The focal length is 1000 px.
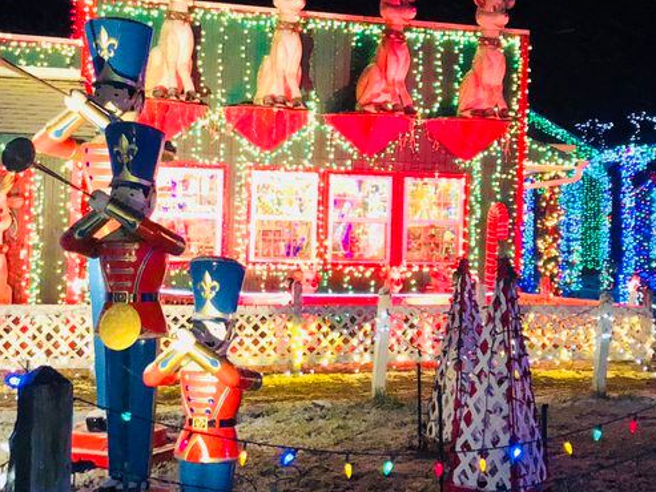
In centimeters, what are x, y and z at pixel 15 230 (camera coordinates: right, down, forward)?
(-454, -24, 1500)

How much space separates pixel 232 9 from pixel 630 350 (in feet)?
25.0

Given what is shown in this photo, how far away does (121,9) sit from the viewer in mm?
14475

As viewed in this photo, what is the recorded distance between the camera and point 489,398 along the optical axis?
667cm

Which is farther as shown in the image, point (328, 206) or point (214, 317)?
point (328, 206)

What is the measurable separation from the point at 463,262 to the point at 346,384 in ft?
16.6

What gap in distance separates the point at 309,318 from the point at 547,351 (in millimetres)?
3288

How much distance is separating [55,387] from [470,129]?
12.5 metres

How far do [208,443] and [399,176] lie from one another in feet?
37.8

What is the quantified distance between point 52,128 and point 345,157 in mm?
8790

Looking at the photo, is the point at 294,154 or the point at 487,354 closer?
the point at 487,354

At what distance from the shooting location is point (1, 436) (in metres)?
9.06

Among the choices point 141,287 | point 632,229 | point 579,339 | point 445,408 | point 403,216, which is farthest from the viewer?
point 632,229

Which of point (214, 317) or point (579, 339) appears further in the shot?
point (579, 339)

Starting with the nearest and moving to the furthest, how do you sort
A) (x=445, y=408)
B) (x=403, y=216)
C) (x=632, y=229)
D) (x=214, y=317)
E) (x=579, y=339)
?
(x=214, y=317) < (x=445, y=408) < (x=579, y=339) < (x=403, y=216) < (x=632, y=229)

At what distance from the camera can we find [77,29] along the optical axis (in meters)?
15.2

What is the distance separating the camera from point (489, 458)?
261 inches

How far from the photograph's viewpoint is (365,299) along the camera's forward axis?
15.5 metres

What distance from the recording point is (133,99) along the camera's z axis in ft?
22.8

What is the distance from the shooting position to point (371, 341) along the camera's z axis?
13180 mm

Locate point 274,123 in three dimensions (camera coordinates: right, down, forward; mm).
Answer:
(-777, -1828, 14830)

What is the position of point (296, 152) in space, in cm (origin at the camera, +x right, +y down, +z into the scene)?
(-49, -147, 1559)

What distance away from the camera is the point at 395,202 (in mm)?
15941
